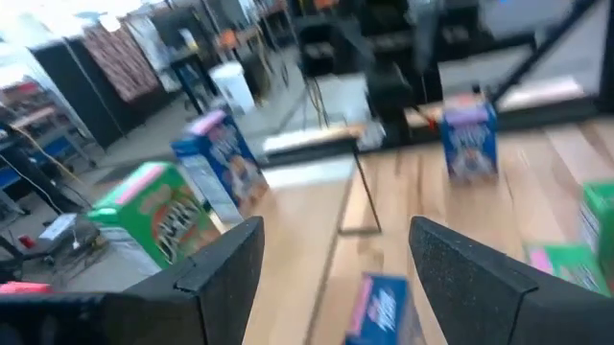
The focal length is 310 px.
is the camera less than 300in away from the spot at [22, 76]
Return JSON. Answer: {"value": true}
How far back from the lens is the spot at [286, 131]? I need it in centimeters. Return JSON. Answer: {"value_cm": 328.6}
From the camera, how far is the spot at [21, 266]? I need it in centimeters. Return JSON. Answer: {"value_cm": 254.9}
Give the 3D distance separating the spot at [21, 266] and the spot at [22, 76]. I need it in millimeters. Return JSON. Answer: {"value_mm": 2957}
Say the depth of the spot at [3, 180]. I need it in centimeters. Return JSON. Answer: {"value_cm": 319.8}
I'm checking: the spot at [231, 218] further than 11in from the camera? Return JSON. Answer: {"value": true}
